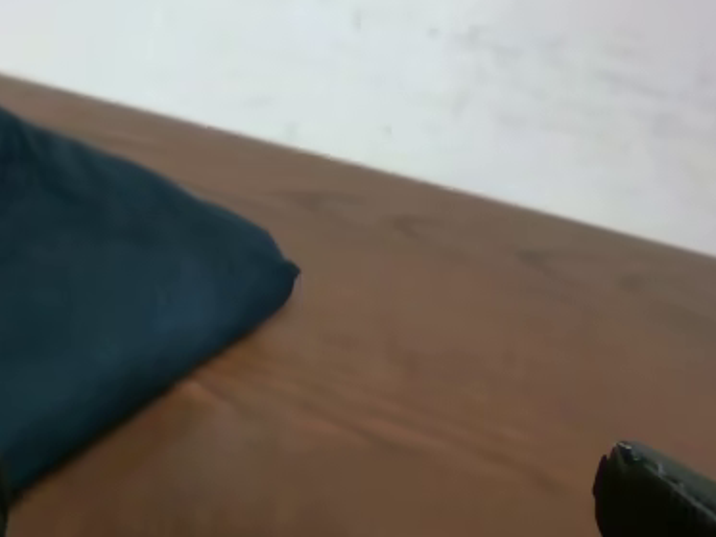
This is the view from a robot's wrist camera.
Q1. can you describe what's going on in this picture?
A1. a dark blue, soft-looking item comes in from the left over a brown wood-grain surface. behind the surface is a whitish area with faint marks, and a shiny black shape pokes in at the bottom right corner. the whole shot is a bit blurry.

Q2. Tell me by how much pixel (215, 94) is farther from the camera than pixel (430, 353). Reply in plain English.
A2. The gap is 17.5 centimeters.

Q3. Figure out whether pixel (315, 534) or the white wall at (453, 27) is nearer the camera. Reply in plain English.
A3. Pixel (315, 534) is closer to the camera.

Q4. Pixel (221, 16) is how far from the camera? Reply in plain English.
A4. 54.7 centimeters, roughly.

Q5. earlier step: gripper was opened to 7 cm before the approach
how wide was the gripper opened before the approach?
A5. it was opened to 7 cm.

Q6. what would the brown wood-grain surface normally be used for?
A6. putting things on

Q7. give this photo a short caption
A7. a dark blue cloth-like item on a brown wooden surface.

